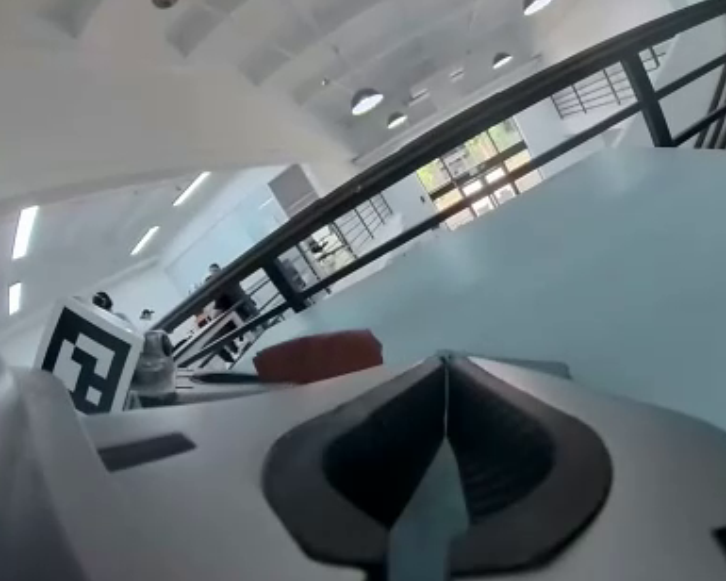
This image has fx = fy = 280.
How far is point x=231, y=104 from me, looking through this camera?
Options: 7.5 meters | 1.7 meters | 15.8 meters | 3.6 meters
3.6 meters
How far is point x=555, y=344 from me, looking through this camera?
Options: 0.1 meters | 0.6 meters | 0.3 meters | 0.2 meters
0.2 meters
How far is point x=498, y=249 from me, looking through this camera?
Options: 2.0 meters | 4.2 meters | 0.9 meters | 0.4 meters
0.4 meters
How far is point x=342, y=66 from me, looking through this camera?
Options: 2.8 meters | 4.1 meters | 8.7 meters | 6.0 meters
4.1 meters
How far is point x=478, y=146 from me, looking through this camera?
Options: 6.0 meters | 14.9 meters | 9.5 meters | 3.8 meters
6.0 meters
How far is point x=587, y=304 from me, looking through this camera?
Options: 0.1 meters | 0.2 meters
0.2 meters
